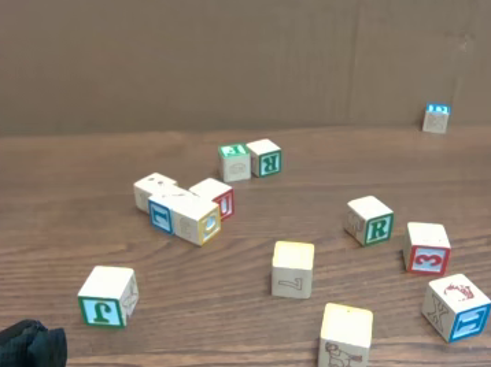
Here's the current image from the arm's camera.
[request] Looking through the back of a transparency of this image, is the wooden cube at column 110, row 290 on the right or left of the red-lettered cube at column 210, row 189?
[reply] right
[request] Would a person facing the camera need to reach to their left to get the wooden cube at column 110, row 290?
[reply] no
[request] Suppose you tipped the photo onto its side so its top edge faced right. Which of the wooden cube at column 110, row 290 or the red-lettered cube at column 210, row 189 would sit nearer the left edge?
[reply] the wooden cube
